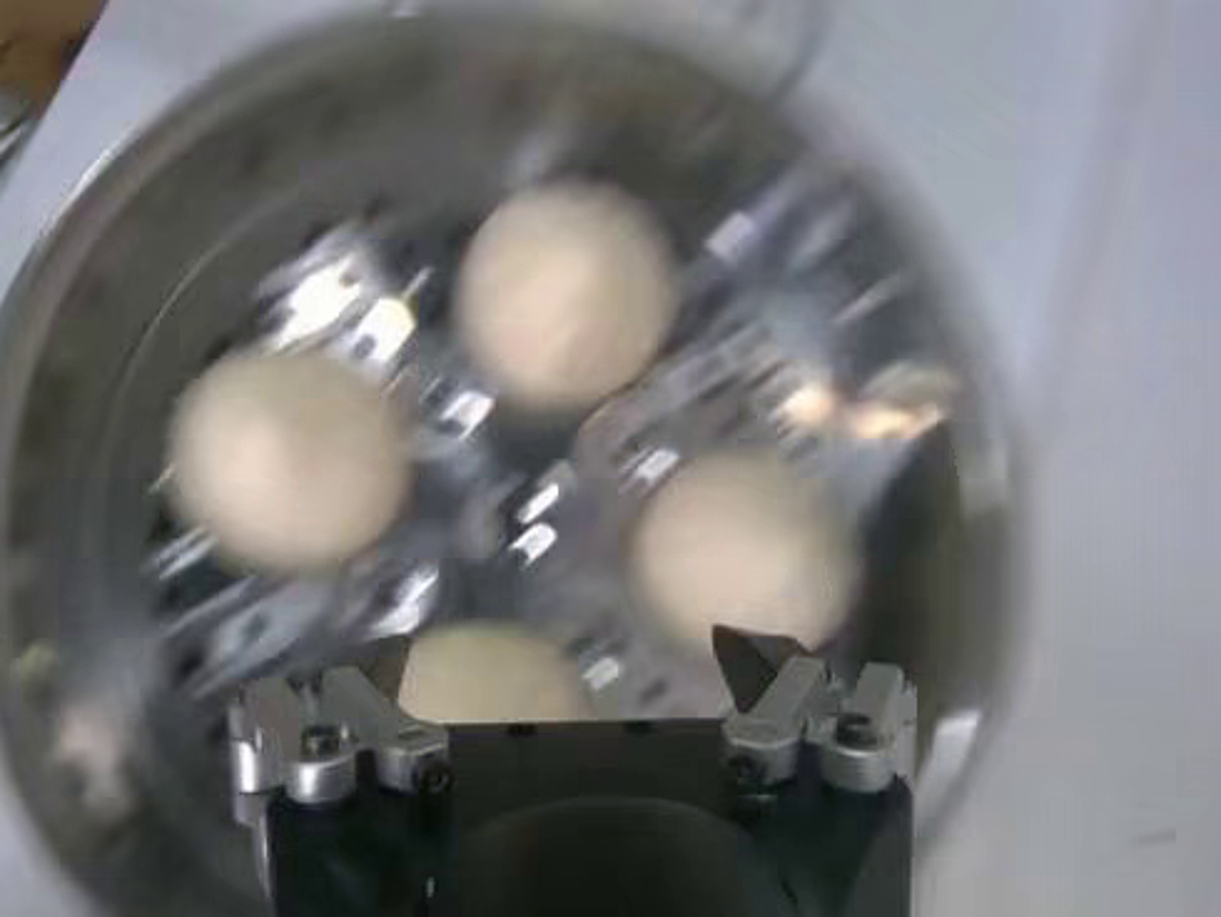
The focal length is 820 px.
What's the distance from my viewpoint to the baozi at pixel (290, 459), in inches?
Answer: roughly 9.9 in
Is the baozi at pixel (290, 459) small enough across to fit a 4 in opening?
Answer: yes
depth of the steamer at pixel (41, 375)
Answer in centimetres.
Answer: roughly 22.7 cm
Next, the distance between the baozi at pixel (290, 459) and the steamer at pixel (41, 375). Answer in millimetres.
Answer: roughly 71 mm
